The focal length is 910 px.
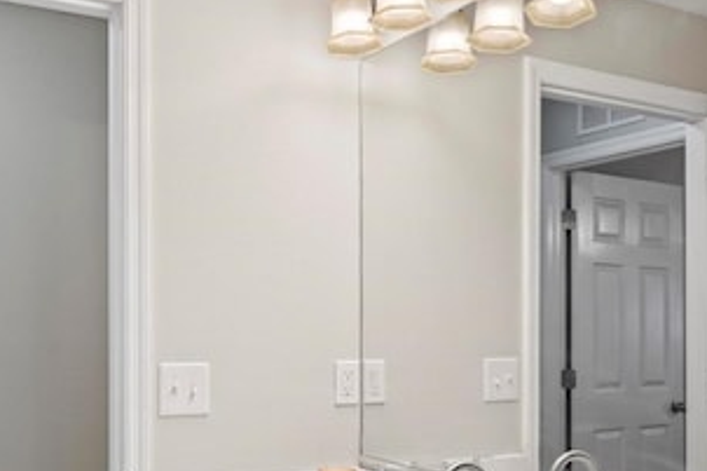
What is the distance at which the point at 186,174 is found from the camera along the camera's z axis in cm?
212

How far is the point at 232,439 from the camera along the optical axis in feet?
6.95

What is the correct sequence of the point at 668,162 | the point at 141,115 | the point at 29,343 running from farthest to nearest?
1. the point at 29,343
2. the point at 141,115
3. the point at 668,162

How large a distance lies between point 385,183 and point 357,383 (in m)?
0.51

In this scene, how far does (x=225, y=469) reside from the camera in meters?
2.10

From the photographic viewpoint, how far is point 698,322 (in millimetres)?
1502

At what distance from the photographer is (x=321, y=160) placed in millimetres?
2327

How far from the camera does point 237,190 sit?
219 centimetres

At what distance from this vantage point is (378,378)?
7.45 ft

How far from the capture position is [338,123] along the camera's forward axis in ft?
7.76

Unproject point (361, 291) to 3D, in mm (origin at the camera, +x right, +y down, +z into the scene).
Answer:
(19, 147, 2342)

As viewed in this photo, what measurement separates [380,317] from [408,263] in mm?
168

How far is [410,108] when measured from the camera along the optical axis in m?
2.24

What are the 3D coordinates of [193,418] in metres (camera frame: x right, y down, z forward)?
(-0.37, 0.43, 2.08)

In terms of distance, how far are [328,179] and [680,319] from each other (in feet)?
3.42

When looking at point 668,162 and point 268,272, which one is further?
point 268,272

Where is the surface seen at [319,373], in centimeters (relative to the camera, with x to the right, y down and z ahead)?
(-9, 35, 226)

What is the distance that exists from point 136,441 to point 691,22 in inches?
54.9

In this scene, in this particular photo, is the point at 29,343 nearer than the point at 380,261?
No

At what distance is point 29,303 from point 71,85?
2.41ft

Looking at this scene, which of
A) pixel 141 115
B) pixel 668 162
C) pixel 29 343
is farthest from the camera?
pixel 29 343

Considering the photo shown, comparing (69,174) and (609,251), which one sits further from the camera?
(69,174)

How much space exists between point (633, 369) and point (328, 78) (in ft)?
3.67
